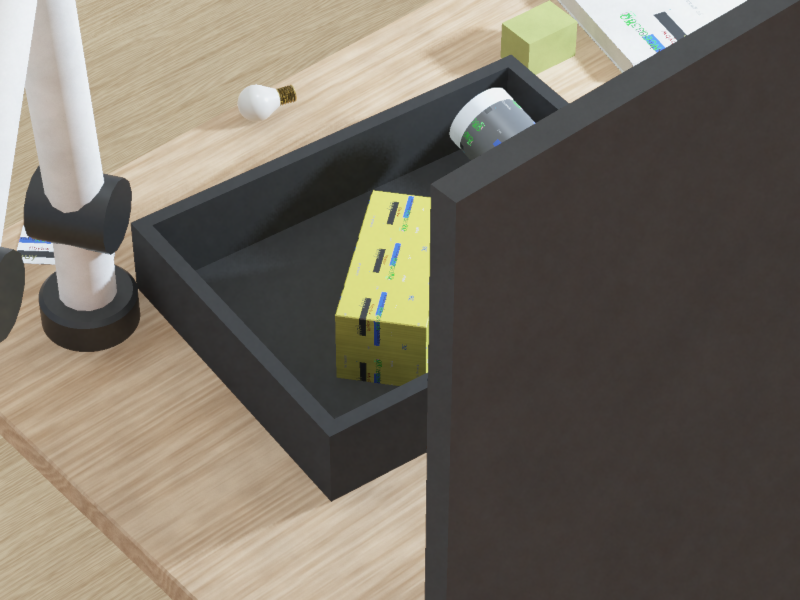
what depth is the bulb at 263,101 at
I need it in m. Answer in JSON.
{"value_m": 2.23}
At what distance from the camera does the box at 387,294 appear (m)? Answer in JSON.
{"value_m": 1.98}
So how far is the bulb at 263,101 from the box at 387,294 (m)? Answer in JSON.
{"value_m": 0.33}
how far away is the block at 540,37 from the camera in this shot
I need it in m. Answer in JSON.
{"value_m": 2.28}
